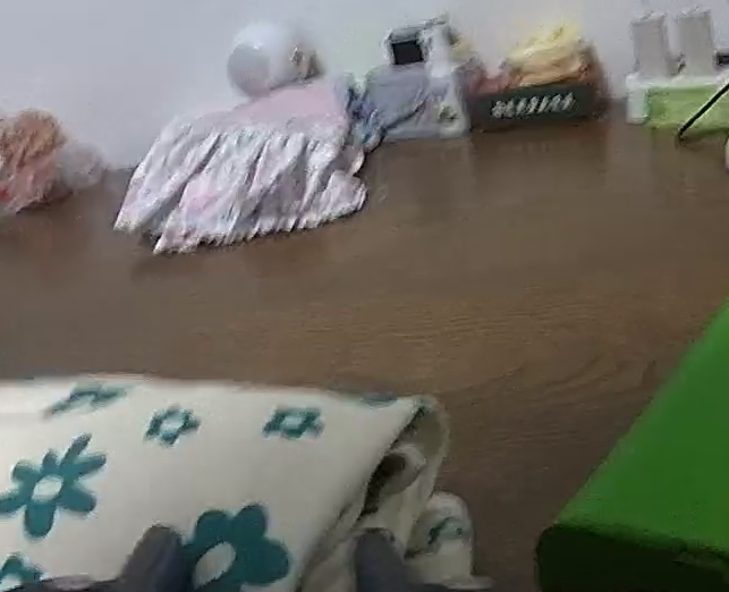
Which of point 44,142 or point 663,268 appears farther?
point 44,142

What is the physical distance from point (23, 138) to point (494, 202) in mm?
577

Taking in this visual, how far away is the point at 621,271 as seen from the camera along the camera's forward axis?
400 mm

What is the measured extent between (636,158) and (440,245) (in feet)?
0.663

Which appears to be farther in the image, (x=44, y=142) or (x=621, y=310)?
(x=44, y=142)

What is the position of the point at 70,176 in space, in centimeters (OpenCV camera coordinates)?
(-32.6, -13.7, 90.1)

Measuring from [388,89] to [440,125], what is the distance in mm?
60

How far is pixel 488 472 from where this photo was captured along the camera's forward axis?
27.3 cm

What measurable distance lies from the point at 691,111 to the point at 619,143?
77mm

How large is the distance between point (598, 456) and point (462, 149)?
0.476 m

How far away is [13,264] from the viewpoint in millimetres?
648

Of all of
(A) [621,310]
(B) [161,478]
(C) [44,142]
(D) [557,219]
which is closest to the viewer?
(B) [161,478]

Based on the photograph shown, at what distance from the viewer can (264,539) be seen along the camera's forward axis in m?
0.131

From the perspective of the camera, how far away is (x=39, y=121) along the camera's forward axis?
2.944ft

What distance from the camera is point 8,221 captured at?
2.715ft

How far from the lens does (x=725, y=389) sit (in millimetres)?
239

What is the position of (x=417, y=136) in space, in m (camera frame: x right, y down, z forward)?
(0.051, -0.149, 0.785)

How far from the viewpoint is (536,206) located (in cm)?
51.7

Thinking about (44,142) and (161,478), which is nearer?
(161,478)

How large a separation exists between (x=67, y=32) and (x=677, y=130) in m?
0.679

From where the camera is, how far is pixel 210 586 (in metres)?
0.127

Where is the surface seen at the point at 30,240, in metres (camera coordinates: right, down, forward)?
(-0.299, -0.052, 0.717)

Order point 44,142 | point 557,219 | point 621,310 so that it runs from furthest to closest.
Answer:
point 44,142 → point 557,219 → point 621,310
